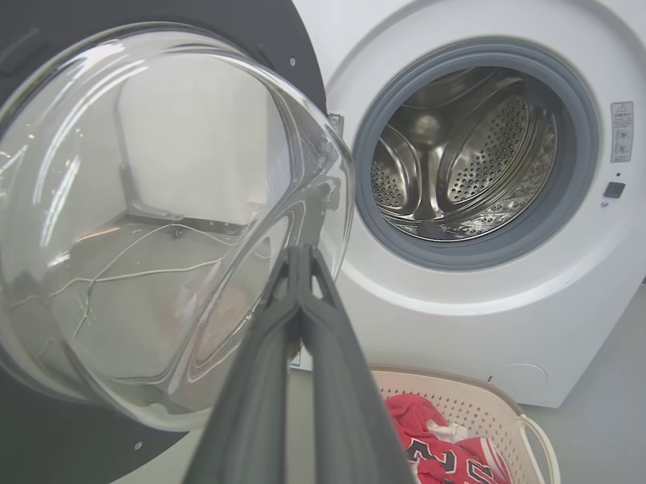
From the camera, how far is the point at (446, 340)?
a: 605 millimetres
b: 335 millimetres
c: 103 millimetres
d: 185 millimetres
a: 605 millimetres
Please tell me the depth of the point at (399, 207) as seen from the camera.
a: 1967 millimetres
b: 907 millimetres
b: 907 millimetres
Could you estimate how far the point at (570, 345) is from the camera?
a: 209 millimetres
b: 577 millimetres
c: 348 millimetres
b: 577 millimetres
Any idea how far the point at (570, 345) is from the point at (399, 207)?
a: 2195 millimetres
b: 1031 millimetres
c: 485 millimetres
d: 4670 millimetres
c: 485 millimetres
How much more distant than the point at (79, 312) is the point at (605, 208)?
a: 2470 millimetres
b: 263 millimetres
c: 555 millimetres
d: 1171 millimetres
b: 263 millimetres
